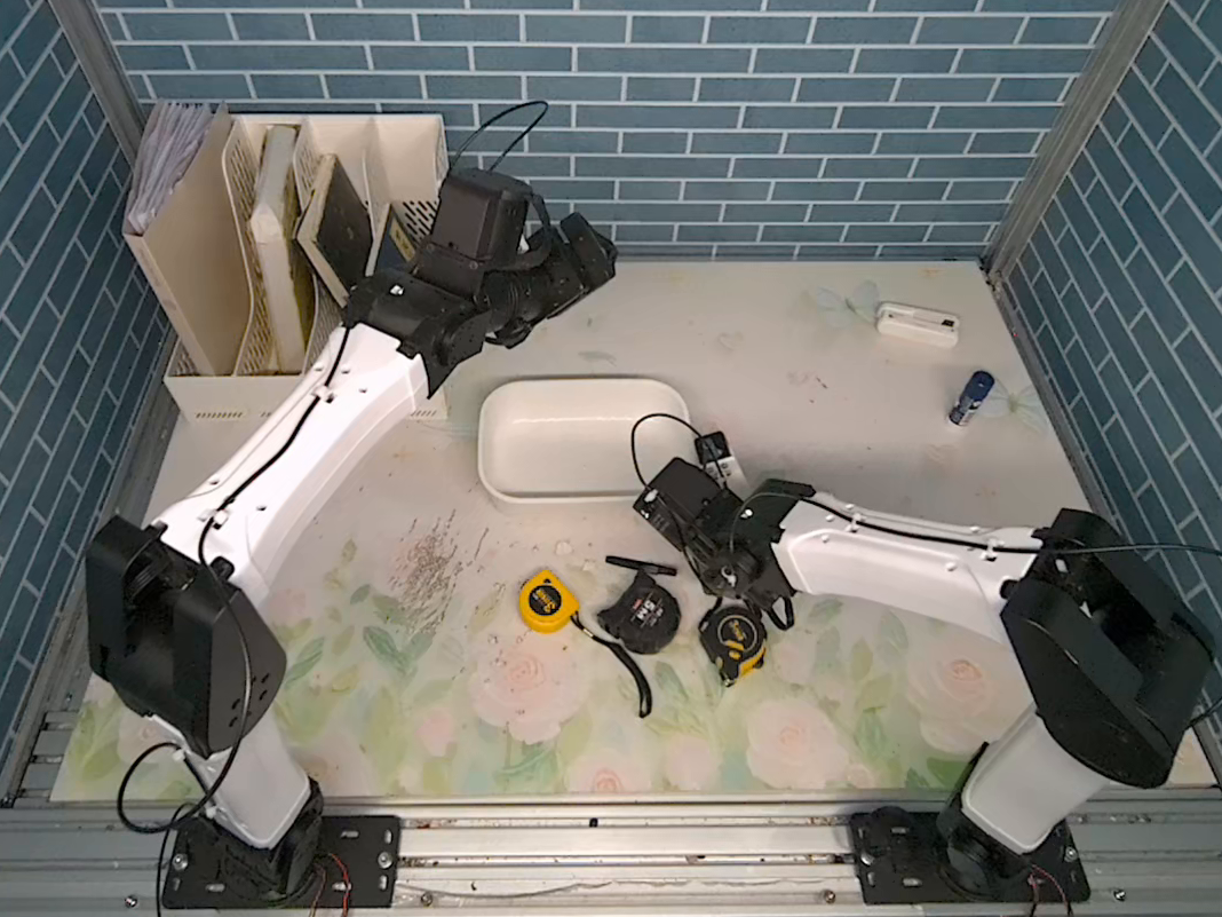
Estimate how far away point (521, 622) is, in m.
0.891
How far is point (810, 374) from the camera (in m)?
1.112
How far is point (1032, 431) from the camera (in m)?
1.063
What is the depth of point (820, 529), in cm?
59.8
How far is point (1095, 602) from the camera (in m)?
0.517
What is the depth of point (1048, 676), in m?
0.465
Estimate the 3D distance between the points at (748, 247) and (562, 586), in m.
0.606
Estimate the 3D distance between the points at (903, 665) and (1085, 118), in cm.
71.7
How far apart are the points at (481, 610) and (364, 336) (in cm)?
46.2
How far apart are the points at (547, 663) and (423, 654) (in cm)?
12.9
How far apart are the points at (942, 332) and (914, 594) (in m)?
0.681
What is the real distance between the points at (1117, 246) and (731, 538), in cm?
70.9
